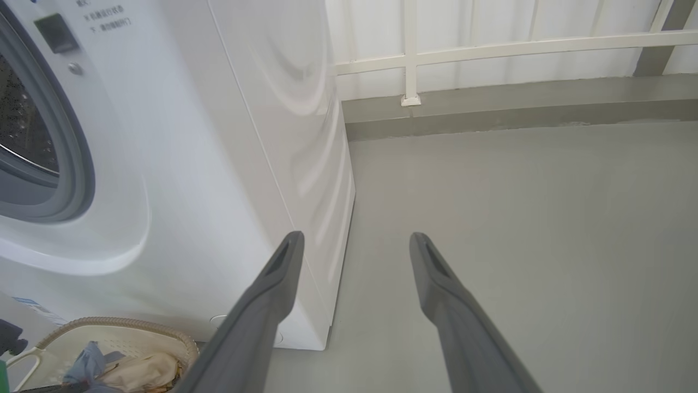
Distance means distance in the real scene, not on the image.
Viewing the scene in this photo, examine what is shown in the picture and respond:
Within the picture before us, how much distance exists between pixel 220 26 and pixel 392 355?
469mm

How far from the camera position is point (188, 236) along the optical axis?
0.877 feet

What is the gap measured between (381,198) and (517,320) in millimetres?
426

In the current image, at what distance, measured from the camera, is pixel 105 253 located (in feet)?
1.11

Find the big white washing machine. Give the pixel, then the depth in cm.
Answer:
(217,136), 19.2 cm

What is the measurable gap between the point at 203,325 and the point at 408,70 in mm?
1011

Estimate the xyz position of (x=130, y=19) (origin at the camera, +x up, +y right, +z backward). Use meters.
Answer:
(0.113, -0.124, -0.145)

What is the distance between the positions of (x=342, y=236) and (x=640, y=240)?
2.008 feet

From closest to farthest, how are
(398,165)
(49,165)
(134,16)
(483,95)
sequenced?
(134,16) < (49,165) < (398,165) < (483,95)

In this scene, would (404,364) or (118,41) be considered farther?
(404,364)

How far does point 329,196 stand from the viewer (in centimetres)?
48.7

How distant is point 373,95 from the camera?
1.12m

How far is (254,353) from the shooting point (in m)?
0.06

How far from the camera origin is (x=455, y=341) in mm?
69

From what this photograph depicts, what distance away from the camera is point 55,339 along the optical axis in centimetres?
38.6

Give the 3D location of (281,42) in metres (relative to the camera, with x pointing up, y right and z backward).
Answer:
(0.193, -0.073, -0.291)

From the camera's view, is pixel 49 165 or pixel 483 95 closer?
pixel 49 165

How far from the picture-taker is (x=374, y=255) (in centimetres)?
60.0
